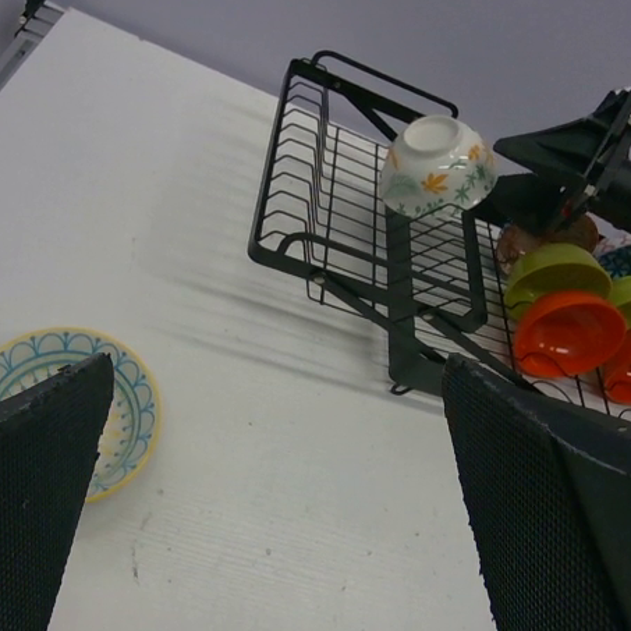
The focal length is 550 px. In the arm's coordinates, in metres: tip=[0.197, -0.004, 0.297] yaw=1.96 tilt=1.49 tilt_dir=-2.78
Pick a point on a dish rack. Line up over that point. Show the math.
Dish rack: at (328, 244)
Where the gripper would land: (128, 577)
Error right in the picture ≈ 0.086 m
Error up in the picture ≈ 0.206 m
Picture right, in the arm's axes = (cos(yaw), sin(yaw)) = (cos(1.96), sin(1.96)) = (-0.379, 0.925)
Picture up, in the arm's axes = (-sin(yaw), cos(yaw)) = (-0.925, -0.379)
Move = error right × picture right + error up × picture up = 0.086 × (-0.379, 0.925) + 0.206 × (-0.925, -0.379) = (-0.223, 0.001) m
Target = tip + move = (0.197, -0.004) + (-0.223, 0.001) = (-0.026, -0.003) m
Distance to move = √((-0.223)² + 0.001²) = 0.223 m
Lined up before the move (within 0.02 m)? 0.223 ≥ 0.02, so no
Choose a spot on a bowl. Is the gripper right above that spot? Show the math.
Bowl: at (439, 170)
Where the gripper would land: (128, 577)
Error right in the picture ≈ 0.199 m
Error up in the picture ≈ 0.328 m
Picture right, in the arm's axes = (cos(yaw), sin(yaw)) = (cos(1.96), sin(1.96)) = (-0.379, 0.925)
Picture up, in the arm's axes = (-sin(yaw), cos(yaw)) = (-0.925, -0.379)
Move = error right × picture right + error up × picture up = 0.199 × (-0.379, 0.925) + 0.328 × (-0.925, -0.379) = (-0.379, 0.060) m
Target = tip + move = (0.197, -0.004) + (-0.379, 0.060) = (-0.182, 0.056) m
Distance to move = √((-0.379)² + 0.060²) = 0.384 m
Lined up (within 0.02 m)? 0.384 ≥ 0.02, so no
